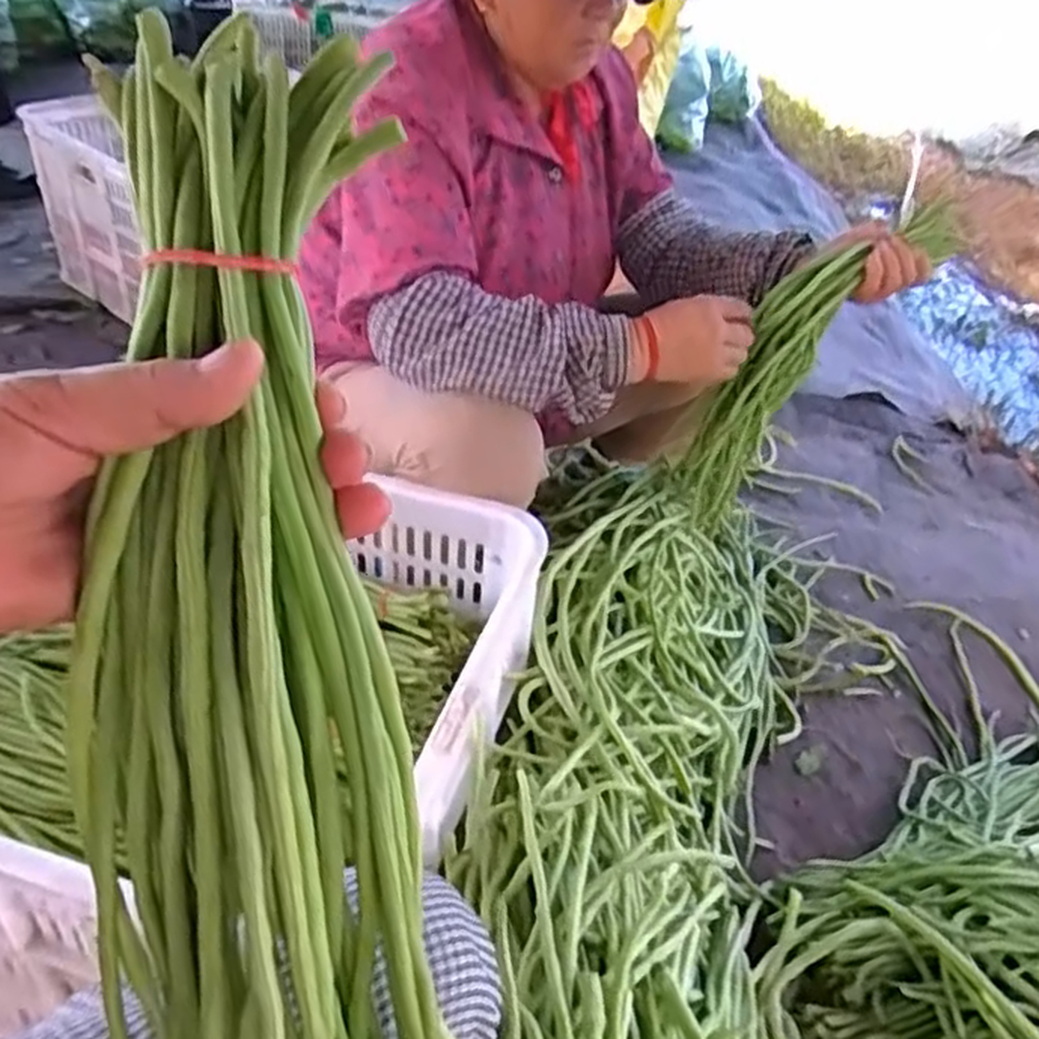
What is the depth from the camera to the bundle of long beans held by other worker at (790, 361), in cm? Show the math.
Opposite edges: (942, 203), (686, 496)
Real span across the line of sight: about 39.8 cm
Apparent span = sqrt((942 - 686)^2 + (496 - 203)^2) = 389 px
Focal length: about 900 px
Depth = focal length * real span / apparent span = 900 * 39.8 / 389 = 92.1 cm
